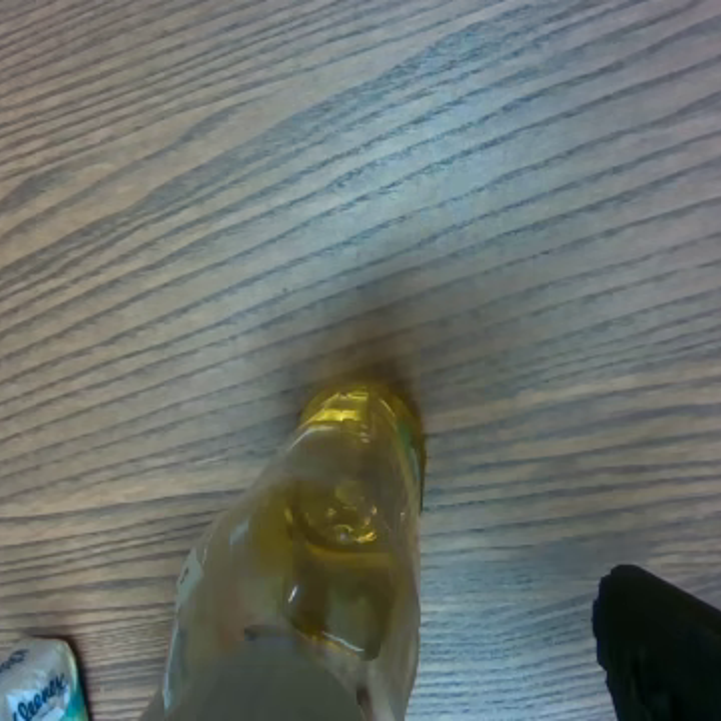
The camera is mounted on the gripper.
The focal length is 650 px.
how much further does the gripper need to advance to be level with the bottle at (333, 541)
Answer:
Around 1.3 centimeters to go.
